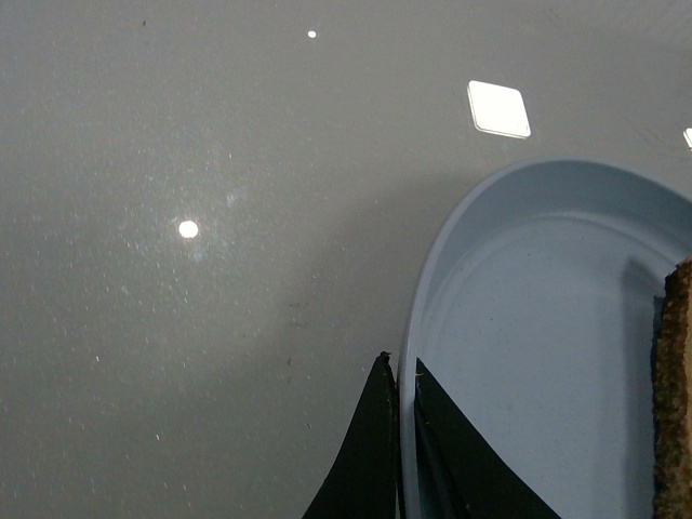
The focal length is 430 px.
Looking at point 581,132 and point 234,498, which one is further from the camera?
point 581,132

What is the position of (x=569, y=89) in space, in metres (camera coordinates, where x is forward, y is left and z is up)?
(0.231, -0.121, 0.095)

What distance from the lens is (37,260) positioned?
0.128m

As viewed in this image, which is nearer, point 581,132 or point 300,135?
point 300,135

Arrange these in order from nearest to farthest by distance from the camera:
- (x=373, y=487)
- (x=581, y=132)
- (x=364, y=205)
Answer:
(x=373, y=487) → (x=364, y=205) → (x=581, y=132)

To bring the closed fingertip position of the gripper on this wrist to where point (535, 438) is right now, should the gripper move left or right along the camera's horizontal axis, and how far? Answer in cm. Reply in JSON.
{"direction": "right", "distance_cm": 4.4}

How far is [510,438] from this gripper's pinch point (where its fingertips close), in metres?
0.047

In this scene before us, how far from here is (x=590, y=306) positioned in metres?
0.149

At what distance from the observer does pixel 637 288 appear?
0.157 meters

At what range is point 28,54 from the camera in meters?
0.157

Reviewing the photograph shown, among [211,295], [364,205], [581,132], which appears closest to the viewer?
[211,295]

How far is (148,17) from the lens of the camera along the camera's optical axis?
0.178 metres

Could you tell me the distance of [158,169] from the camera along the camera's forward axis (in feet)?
0.492

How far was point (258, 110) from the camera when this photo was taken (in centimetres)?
17.2

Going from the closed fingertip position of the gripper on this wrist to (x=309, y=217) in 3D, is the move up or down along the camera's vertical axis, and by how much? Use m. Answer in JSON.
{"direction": "up", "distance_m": 0.039}

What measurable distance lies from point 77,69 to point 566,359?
0.199 metres

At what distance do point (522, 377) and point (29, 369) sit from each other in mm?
138

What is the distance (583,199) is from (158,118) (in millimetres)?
157

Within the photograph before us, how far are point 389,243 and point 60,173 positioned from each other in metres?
0.114

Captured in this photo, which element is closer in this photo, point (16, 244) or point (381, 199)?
point (16, 244)

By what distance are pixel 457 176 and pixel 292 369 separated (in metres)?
0.106

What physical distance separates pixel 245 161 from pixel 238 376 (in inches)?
3.10

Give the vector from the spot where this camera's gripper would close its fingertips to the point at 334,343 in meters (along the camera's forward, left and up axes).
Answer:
(0.037, 0.013, -0.003)

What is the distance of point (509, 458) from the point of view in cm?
11.5

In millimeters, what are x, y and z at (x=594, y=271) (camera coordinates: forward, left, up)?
(155, -90, -2)

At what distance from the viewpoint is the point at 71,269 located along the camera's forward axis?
0.129 meters

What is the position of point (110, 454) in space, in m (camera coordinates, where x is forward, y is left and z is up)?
(0.113, 0.062, -0.050)
